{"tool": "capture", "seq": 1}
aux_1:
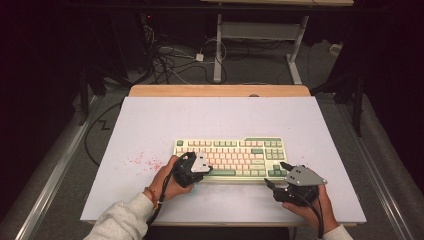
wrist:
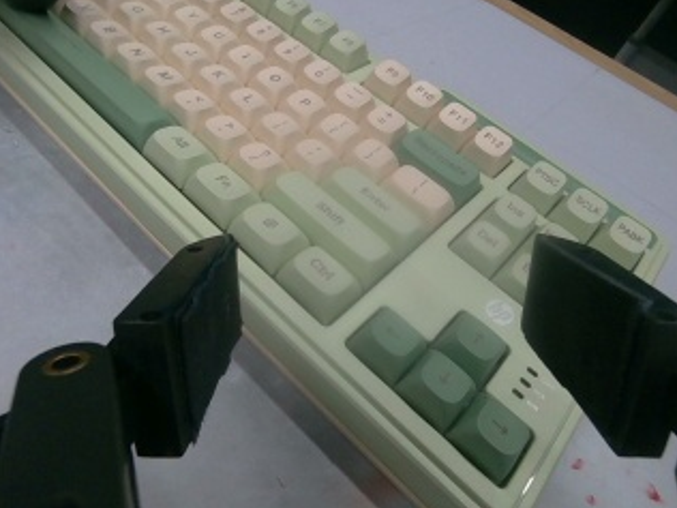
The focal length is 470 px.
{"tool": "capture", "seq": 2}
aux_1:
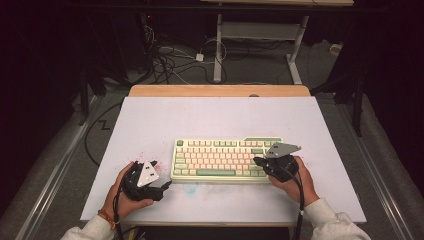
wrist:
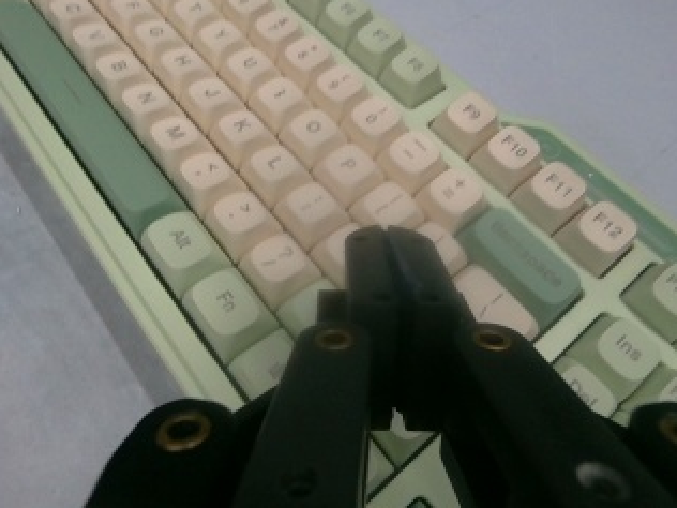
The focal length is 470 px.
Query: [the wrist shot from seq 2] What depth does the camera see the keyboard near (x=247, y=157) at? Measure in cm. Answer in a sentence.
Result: The z-distance from the camera to the keyboard near (x=247, y=157) is 15.0 centimetres.
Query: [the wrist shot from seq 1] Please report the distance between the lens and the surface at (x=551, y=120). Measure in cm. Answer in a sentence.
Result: The range from the camera to the surface at (x=551, y=120) is 30.1 centimetres.
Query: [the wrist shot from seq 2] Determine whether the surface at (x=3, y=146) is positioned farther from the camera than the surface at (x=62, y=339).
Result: yes
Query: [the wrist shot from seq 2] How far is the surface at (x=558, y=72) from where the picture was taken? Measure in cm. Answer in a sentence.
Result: The scene depth at the surface at (x=558, y=72) is 23.8 centimetres.
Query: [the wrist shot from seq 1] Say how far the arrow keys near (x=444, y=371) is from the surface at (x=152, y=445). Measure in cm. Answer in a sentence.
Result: As the crow flies, the arrow keys near (x=444, y=371) to the surface at (x=152, y=445) is 8.4 centimetres.
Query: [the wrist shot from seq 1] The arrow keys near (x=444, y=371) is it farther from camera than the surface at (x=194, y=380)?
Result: yes
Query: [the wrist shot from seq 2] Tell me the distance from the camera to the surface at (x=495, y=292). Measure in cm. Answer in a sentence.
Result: Along the camera's viewing axis, the surface at (x=495, y=292) is 12.9 centimetres out.
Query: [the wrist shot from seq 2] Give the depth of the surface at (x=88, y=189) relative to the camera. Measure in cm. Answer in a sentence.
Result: The depth of the surface at (x=88, y=189) is 14.5 centimetres.
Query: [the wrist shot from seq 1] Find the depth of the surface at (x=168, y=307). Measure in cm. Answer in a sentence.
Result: Looking through the camera, the surface at (x=168, y=307) is about 7.0 centimetres away.
